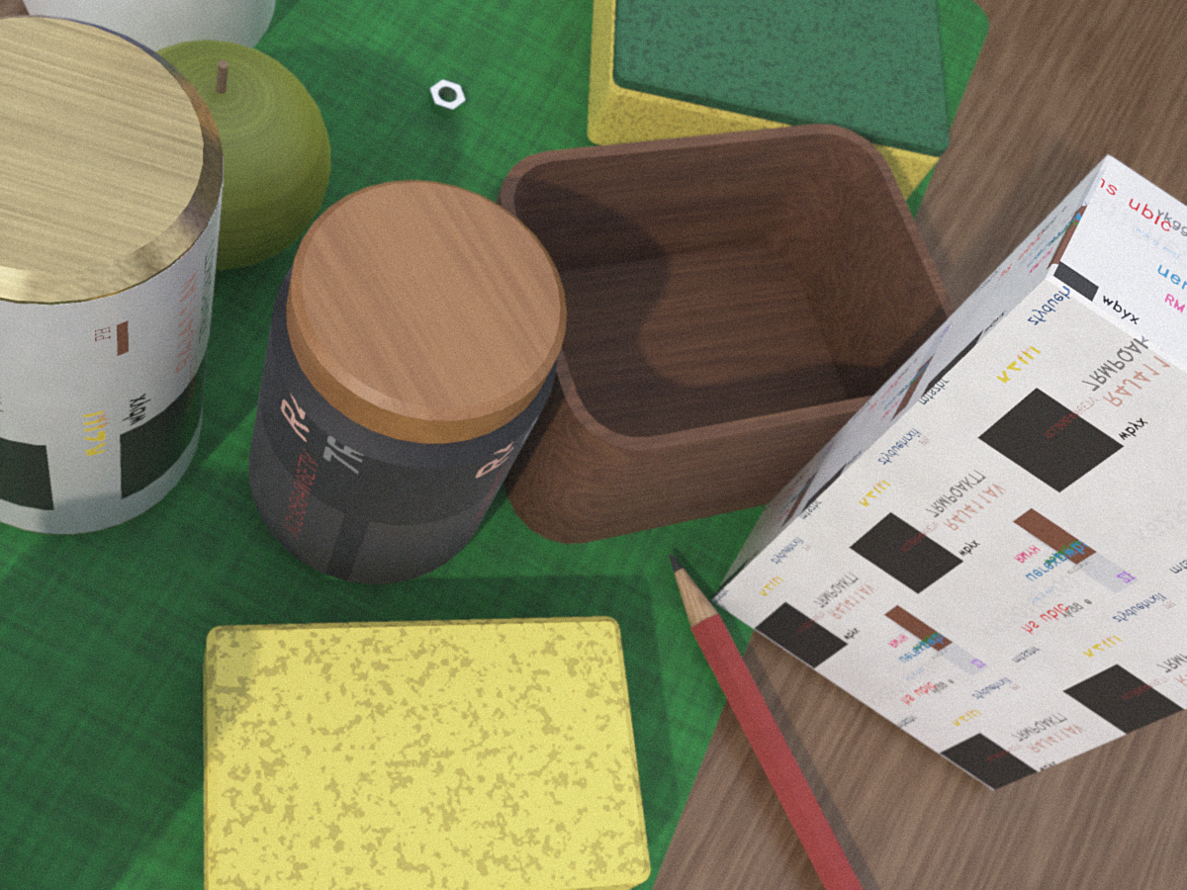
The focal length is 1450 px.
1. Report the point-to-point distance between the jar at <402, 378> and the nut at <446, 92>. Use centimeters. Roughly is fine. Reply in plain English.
It's about 19 centimetres.
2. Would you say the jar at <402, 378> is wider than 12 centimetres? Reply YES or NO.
NO
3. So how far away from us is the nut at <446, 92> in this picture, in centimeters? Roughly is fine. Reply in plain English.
Somewhere near 46 centimetres.
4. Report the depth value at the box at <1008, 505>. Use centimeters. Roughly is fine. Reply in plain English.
The depth is 31 centimetres.
